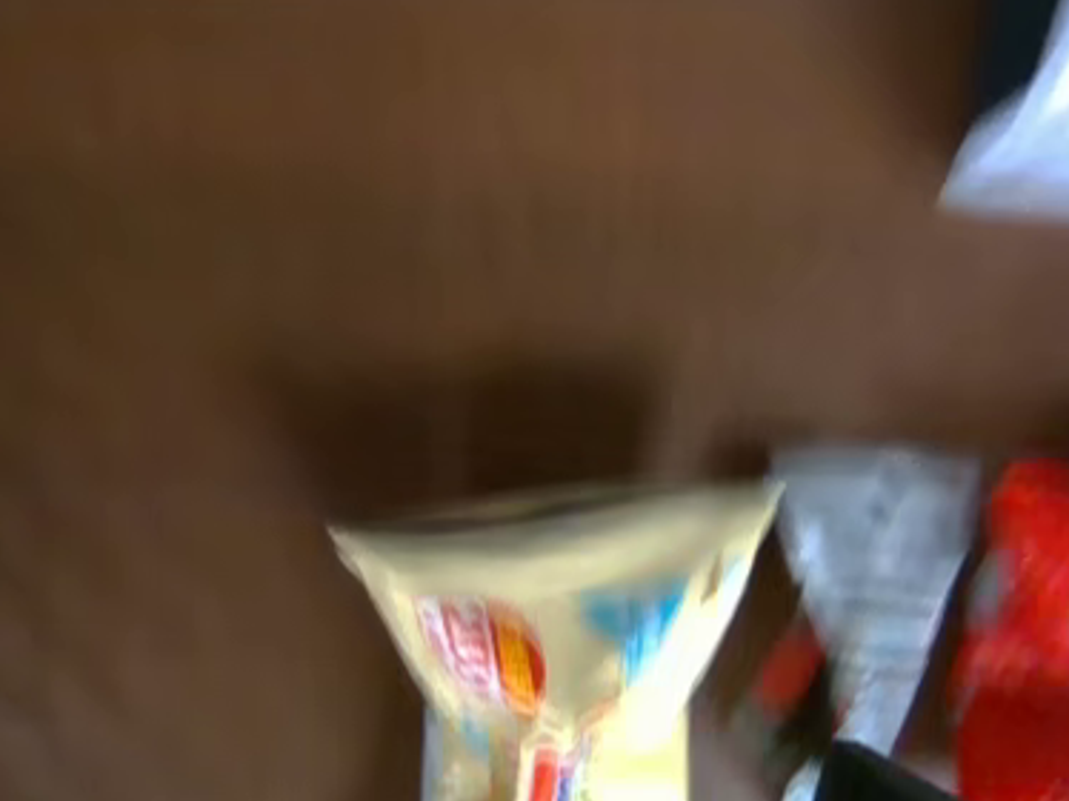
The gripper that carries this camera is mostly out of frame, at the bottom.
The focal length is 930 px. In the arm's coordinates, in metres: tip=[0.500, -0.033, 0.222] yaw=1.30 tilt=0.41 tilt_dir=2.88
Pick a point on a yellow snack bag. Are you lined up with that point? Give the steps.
Yellow snack bag: pixel (553, 602)
Going straight down, the gripper lands at: (397, 566)
Gap right in the image ≈ 0.044 m
Gap up in the image ≈ -0.010 m
Image right, in the arm's axes = (cos(yaw), sin(yaw)) = (cos(1.30), sin(1.30)) = (0.267, 0.964)
Image up, in the arm's axes = (-sin(yaw), cos(yaw)) = (-0.964, 0.267)
Move = gap right * image right + gap up * image up = 0.044 * (0.267, 0.964) + (-0.010) * (-0.964, 0.267) = (0.021, 0.040) m
New position = tip + move = (0.500, -0.033) + (0.021, 0.040) = (0.521, 0.007) m
Distance to move = sqrt(0.021^2 + 0.040^2) = 0.045 m
Lined up (within 0.02 m)? 0.045 >= 0.02, so no
